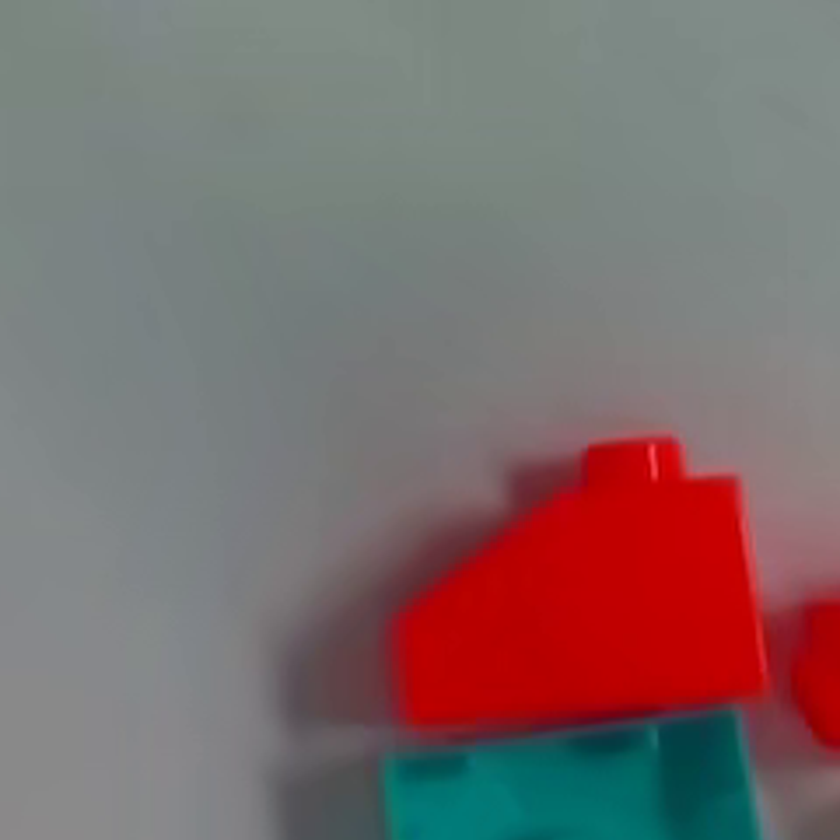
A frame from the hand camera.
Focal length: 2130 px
Operator: Please estimate the real-world length of the red sloped block @ (614, 603), taking its longest visible dimension.
Robot: My estimate is 0.030 metres.
Operator: Edge to edge, how wide is the red sloped block @ (614, 603)?
Robot: Maybe 0.019 metres.
